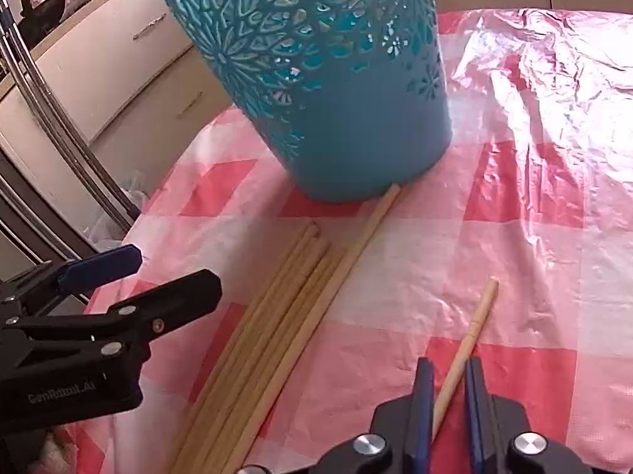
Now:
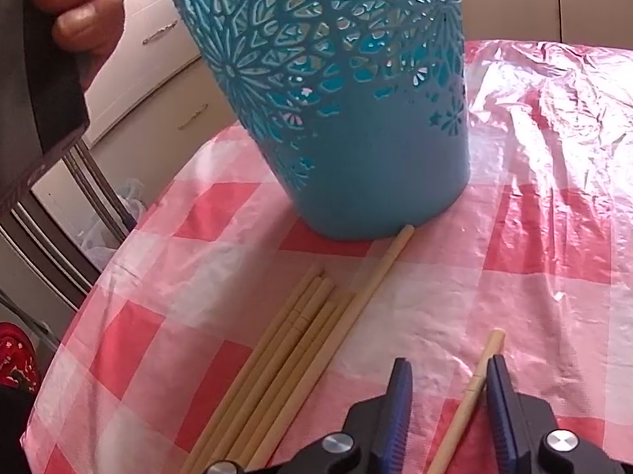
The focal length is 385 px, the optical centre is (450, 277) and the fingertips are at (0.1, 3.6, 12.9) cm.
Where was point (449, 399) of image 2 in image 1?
[434, 336]
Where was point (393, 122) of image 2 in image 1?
[372, 92]
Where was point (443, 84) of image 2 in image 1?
[416, 54]
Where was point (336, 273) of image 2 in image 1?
[330, 232]
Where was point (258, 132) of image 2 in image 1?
[251, 110]
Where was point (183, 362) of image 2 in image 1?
[194, 327]
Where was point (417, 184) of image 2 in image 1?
[400, 147]
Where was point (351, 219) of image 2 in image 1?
[341, 183]
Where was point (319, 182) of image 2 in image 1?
[310, 151]
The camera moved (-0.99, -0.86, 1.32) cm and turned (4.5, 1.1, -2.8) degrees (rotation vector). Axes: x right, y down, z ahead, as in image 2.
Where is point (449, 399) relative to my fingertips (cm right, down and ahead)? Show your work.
Match in image 1: (434, 336)
Lens distortion: too large to triangulate
Estimated depth ≈ 12.6 cm
Right of the camera = (x - centre x) * depth / focal length = (449 - 450) * 12.6 / 385 = 0.0 cm
Down from the camera = (y - centre y) * depth / focal length = (399 - 277) * 12.6 / 385 = 4.0 cm
From the fingertips = (right, down, depth) - fingertips = (0.0, 4.0, 12.6) - (0.1, 3.6, 12.9) = (-0.1, 0.4, -0.3) cm
Is that point where the fingertips would close? yes
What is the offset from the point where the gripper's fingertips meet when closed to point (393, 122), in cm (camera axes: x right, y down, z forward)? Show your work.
Match in image 1: (372, 92)
Lens distortion: too large to triangulate
Estimated depth ≈ 13.5 cm
Right of the camera ≈ -2.1 cm
Down from the camera ≈ -5.8 cm
From the fingertips = (right, down, depth) - fingertips = (-2.1, -5.8, 13.5) - (0.1, 3.6, 12.9) = (-2.2, -9.4, 0.6) cm
Is that point where the fingertips would close? no
